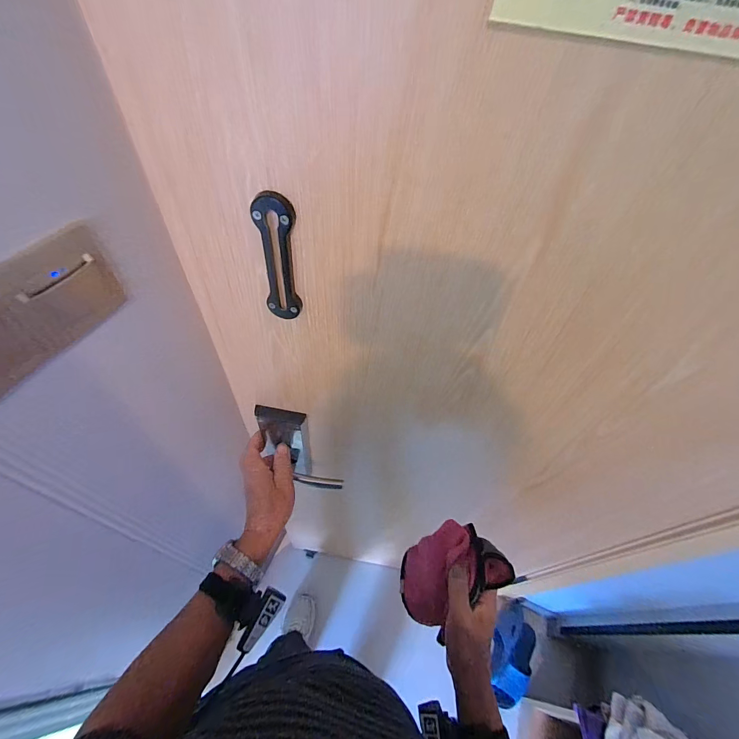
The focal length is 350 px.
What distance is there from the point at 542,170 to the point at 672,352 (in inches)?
9.17

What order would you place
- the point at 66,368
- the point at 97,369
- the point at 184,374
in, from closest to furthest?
the point at 66,368, the point at 97,369, the point at 184,374

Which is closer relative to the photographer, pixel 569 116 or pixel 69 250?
pixel 569 116

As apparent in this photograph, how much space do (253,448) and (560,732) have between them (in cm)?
128.7

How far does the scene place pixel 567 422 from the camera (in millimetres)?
451

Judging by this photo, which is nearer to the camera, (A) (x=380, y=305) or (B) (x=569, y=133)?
(B) (x=569, y=133)

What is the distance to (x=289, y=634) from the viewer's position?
1.158 metres

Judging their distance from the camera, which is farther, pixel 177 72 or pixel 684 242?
pixel 684 242

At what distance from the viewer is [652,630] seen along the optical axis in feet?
3.180

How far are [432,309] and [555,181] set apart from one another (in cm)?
13.8

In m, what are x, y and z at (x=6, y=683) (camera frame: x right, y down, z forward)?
(-0.485, 0.419, 0.472)

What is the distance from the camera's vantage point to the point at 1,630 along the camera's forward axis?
1.493 feet

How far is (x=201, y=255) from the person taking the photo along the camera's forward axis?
32.7 centimetres

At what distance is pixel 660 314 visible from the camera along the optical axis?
306 millimetres

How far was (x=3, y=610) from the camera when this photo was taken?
0.448 metres

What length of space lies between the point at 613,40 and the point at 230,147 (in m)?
0.231

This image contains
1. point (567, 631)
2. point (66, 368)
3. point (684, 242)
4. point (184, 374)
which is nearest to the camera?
point (684, 242)

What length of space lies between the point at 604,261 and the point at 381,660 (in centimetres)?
130.9

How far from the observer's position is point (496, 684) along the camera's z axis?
1.152 meters

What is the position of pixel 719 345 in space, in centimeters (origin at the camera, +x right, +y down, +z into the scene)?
(31.7, -2.2, 32.0)

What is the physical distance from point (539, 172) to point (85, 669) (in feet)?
2.895

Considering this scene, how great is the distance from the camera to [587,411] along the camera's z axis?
0.426 metres

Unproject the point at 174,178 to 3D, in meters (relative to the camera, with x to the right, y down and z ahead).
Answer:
(-0.150, -0.147, 0.271)
